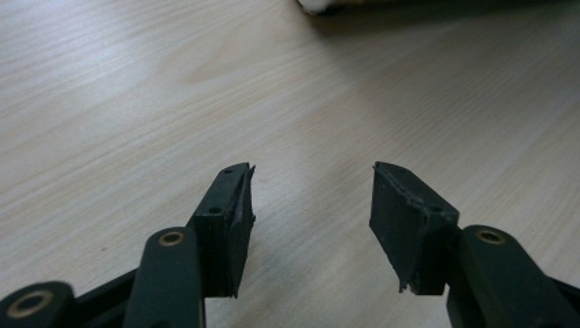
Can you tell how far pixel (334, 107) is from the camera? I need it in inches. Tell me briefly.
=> 6.0 inches, roughly.
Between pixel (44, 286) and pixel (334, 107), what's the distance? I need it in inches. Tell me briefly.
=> Straight line: 5.1 inches.
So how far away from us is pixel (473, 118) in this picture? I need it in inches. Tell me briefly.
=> 6.1 inches.
